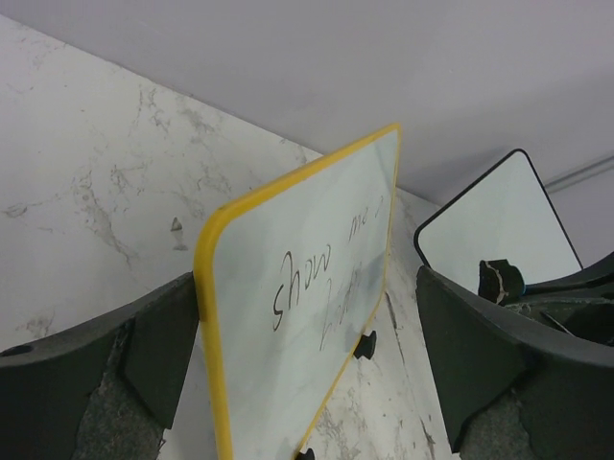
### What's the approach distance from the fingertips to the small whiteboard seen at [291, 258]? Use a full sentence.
Along the gripper's pointing direction, the small whiteboard seen at [291, 258] lies ahead of the fingertips by 4 centimetres.

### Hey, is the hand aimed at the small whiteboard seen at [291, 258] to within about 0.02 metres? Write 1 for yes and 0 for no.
0

